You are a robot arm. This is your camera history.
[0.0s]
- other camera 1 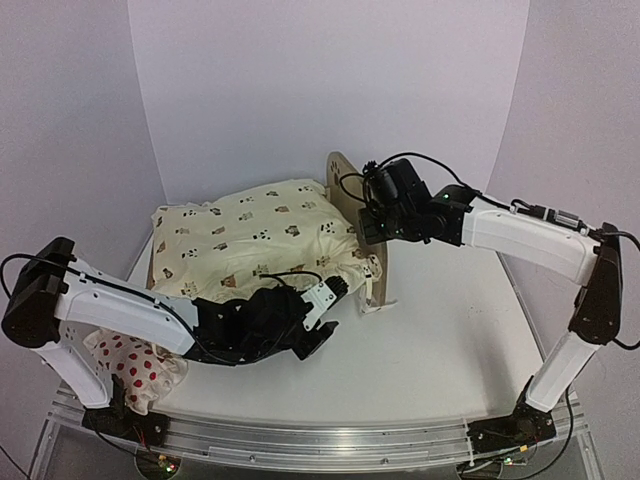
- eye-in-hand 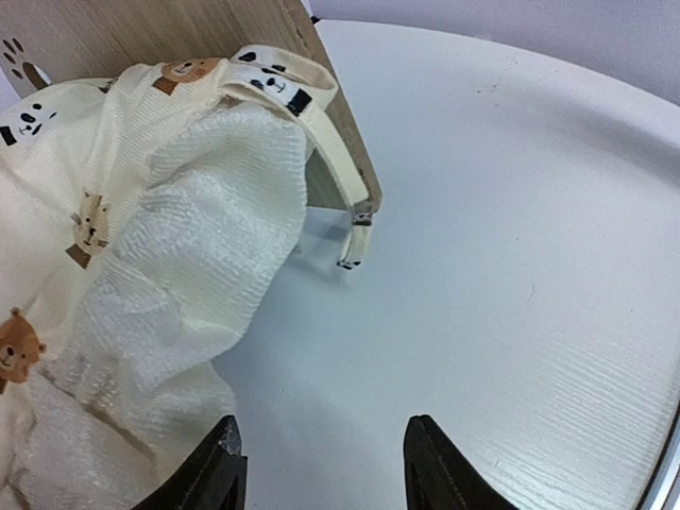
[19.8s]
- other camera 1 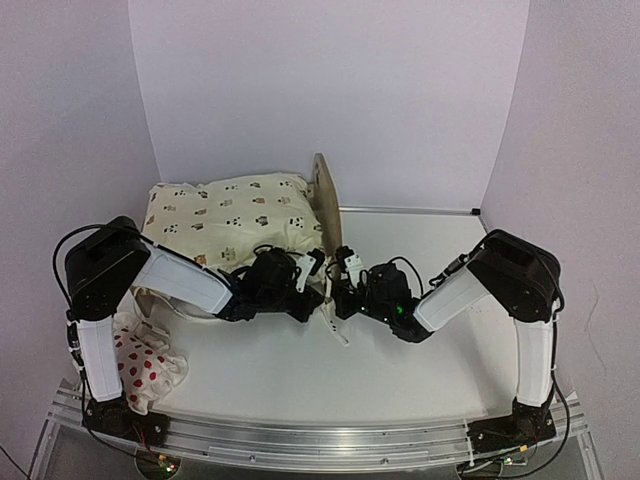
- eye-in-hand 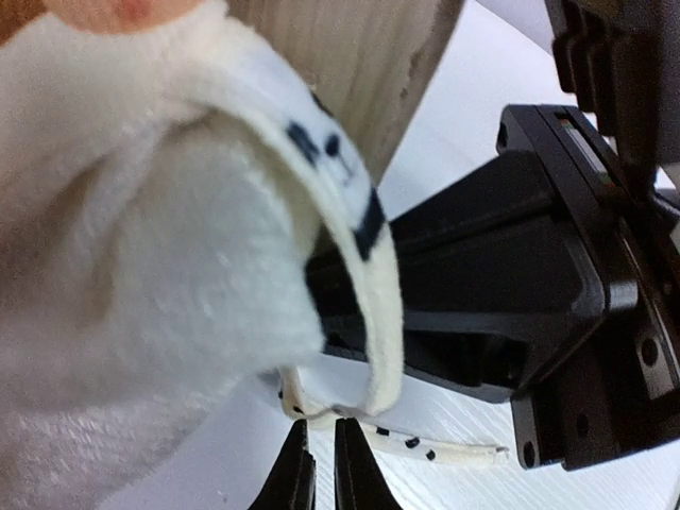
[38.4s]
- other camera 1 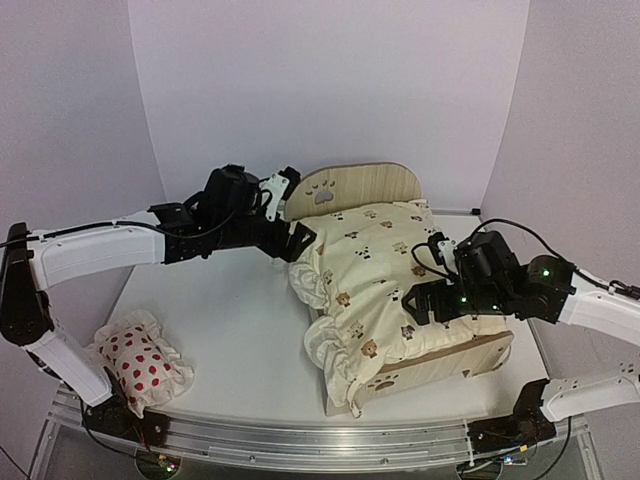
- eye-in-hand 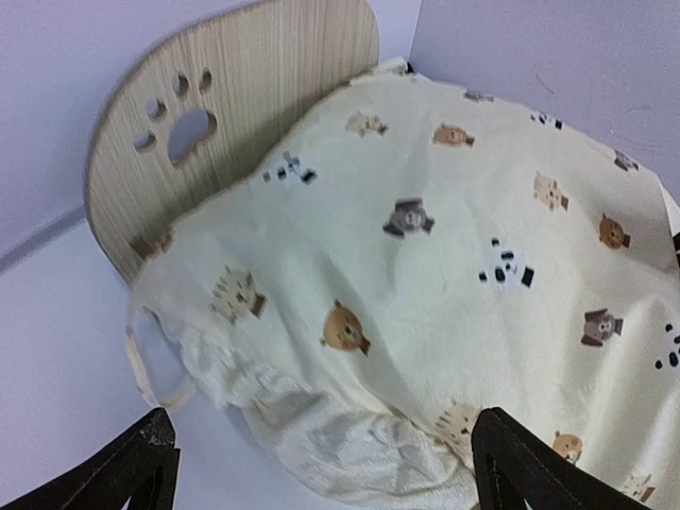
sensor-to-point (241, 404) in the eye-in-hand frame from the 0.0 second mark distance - 25 centimeters
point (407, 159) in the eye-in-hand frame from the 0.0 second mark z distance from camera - 35 centimeters
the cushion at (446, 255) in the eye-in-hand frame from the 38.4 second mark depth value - 19 centimeters
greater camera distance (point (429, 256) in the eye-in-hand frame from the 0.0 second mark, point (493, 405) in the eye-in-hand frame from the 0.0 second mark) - point (429, 256) in the eye-in-hand frame from the 0.0 second mark
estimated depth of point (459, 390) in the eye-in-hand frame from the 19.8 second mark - 10 centimeters
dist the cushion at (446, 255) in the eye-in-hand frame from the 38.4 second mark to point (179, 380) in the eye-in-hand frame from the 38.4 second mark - 28 centimeters
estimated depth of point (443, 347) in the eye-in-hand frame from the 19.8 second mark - 10 centimeters
